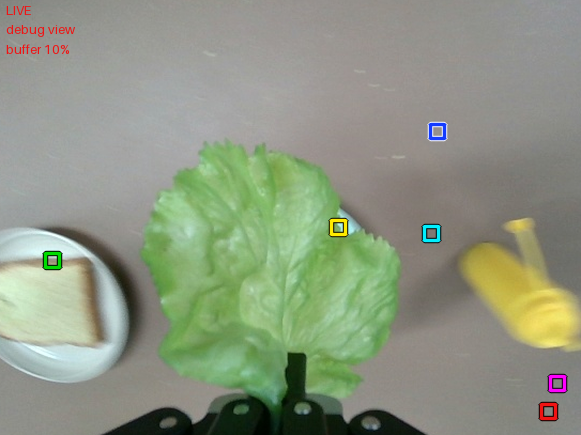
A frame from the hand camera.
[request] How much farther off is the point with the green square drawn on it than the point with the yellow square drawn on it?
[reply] approximately 0.365 meters
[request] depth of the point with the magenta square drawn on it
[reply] approximately 0.457 meters
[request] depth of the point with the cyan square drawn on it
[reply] approximately 0.443 meters
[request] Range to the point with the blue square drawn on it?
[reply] approximately 0.419 meters
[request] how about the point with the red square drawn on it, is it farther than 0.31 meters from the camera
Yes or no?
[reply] yes
